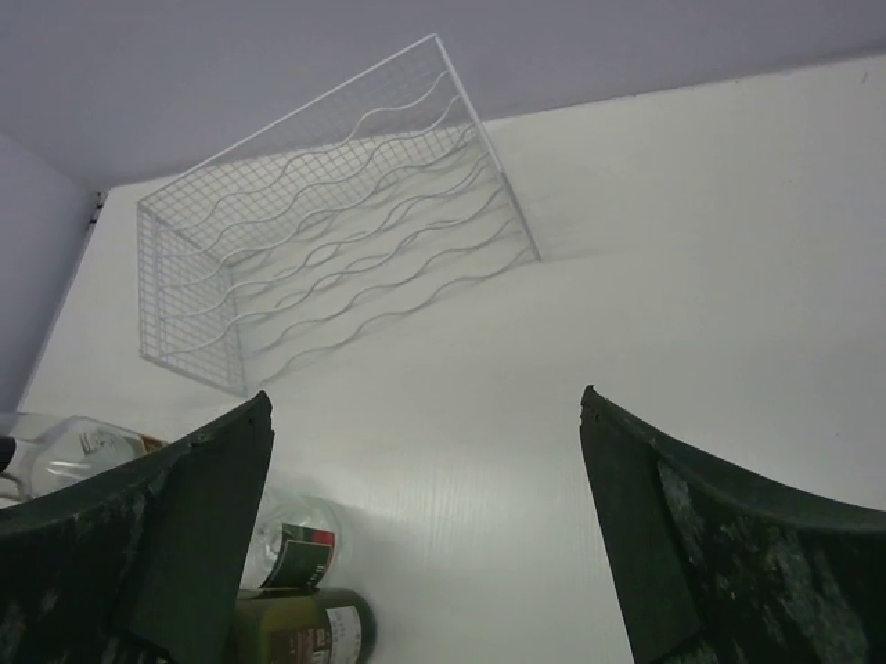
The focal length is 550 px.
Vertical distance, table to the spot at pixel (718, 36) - 4.9 centimetres
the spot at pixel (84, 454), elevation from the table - 19.1 centimetres
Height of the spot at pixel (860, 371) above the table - 0.0 centimetres
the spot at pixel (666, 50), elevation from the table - 4.5 centimetres
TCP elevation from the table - 35.3 centimetres
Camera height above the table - 48.6 centimetres
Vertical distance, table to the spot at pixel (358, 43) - 13.2 centimetres
